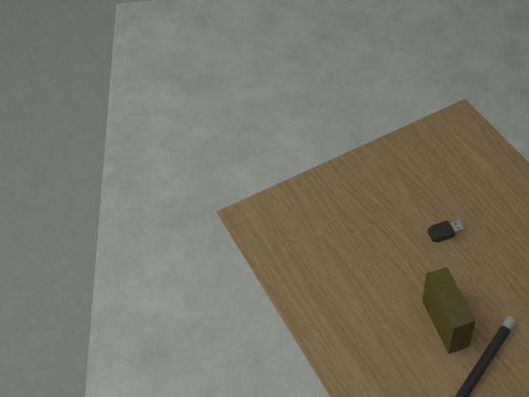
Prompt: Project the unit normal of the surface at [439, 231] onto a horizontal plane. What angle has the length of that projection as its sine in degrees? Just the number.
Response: 2

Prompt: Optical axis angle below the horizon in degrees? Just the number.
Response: 51

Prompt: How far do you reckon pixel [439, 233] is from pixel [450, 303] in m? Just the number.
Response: 0.118

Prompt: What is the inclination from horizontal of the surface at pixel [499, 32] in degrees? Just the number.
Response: 0

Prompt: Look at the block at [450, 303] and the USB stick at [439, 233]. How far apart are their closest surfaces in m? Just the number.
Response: 0.064

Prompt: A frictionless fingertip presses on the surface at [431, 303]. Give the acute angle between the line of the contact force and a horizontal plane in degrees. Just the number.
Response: 0

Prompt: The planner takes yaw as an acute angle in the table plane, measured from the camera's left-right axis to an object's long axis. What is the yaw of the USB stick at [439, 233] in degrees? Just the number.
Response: 17

